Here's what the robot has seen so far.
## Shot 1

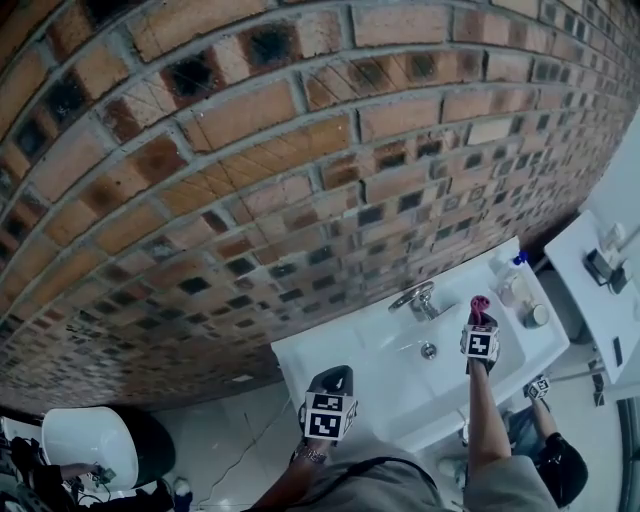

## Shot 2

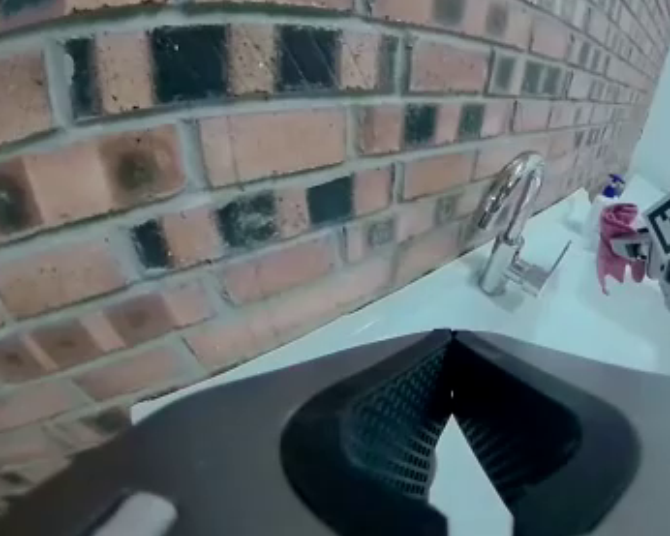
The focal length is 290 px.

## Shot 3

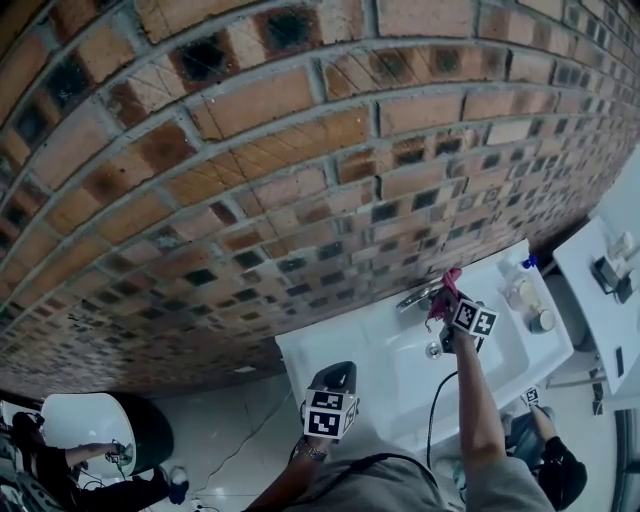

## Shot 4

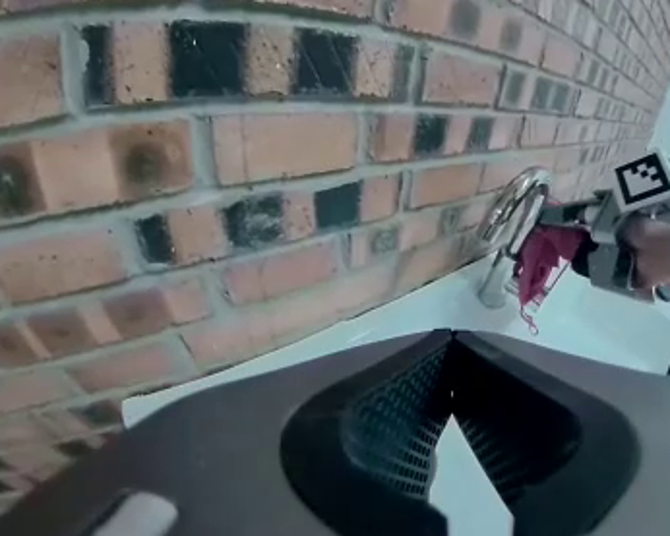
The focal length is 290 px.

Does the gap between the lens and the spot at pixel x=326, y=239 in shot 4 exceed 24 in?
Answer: no
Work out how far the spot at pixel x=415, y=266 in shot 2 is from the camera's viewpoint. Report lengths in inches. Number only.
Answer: 15.5
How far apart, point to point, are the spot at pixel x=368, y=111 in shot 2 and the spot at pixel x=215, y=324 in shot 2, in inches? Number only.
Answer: 9.3
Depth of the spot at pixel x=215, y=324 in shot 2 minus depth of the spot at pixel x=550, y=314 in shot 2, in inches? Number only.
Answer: -4.3
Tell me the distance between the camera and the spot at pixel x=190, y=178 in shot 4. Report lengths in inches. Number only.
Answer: 7.8
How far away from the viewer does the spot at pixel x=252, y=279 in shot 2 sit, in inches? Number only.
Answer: 11.0
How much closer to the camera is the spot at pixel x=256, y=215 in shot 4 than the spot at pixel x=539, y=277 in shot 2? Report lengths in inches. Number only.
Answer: 4.5
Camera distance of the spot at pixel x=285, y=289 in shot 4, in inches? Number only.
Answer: 11.8
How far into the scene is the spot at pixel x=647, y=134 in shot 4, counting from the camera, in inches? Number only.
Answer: 26.6
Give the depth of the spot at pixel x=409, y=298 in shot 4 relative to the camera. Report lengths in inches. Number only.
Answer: 16.0
